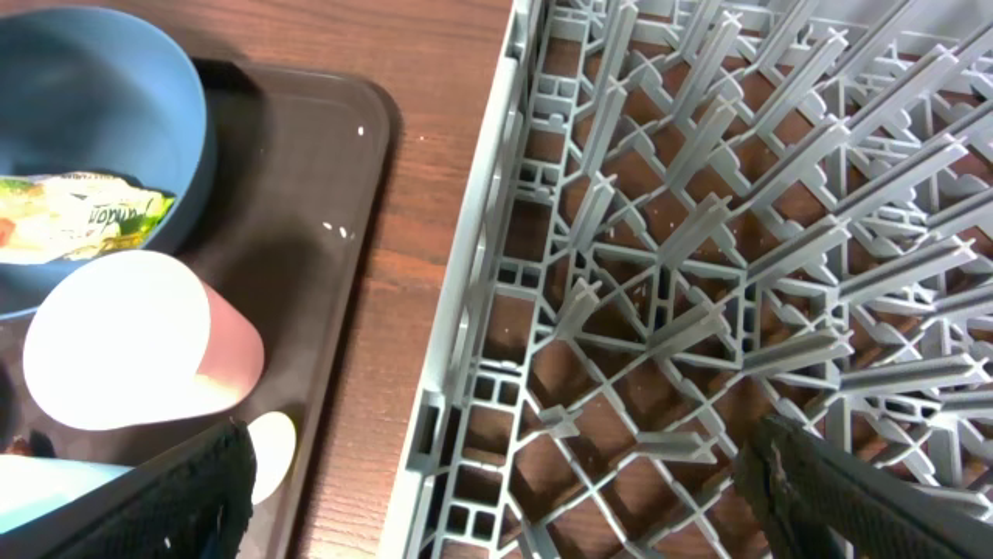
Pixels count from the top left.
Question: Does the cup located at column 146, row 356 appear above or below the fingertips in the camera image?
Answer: above

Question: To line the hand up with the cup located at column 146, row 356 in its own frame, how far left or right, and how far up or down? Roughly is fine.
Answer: left: 14 cm, down: 5 cm

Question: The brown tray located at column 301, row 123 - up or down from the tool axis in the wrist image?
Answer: up

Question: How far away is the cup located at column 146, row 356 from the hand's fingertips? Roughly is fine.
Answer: 18 cm

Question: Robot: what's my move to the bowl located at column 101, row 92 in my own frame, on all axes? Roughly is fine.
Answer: left: 27 cm, up: 4 cm, forward: 29 cm

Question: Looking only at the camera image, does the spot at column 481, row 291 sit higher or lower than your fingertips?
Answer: higher

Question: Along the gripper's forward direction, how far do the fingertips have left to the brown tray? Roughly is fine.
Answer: 28 cm

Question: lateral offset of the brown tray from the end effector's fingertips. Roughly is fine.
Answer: left: 13 cm

